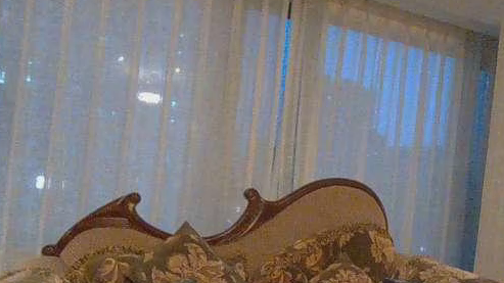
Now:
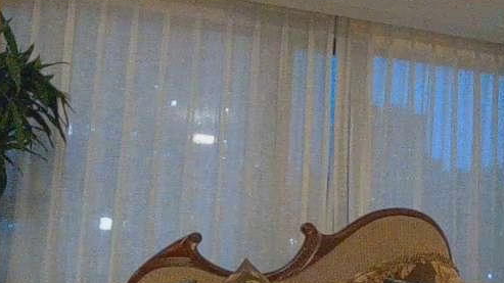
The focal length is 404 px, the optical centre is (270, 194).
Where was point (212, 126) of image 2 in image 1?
[157, 83]
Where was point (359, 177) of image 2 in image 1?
[306, 146]
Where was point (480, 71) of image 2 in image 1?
[429, 49]
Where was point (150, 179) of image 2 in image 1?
[87, 134]
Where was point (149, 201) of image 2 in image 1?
[86, 158]
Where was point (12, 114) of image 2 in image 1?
out of view
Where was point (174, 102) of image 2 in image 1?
[116, 56]
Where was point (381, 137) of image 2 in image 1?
[330, 107]
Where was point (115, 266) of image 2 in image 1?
[45, 225]
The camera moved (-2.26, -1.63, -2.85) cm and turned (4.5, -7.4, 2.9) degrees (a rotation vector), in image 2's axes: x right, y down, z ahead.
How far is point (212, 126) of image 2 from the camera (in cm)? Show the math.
Same point in image 1: (157, 83)
Lens distortion: small
With the camera's turn undone = (157, 83) rotated by (-4.5, 7.4, -2.9) degrees = (209, 123)
Parallax in x = 209 - 212 = -3 px, too small to triangulate
Depth ~ 260.4 cm
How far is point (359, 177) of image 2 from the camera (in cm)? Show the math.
Same point in image 1: (306, 146)
Lens distortion: small
With the camera's turn undone = (306, 146) rotated by (-4.5, 7.4, -2.9) degrees = (357, 174)
Parallax in y = 174 - 177 = -3 px, too small to triangulate
Depth ~ 280.5 cm
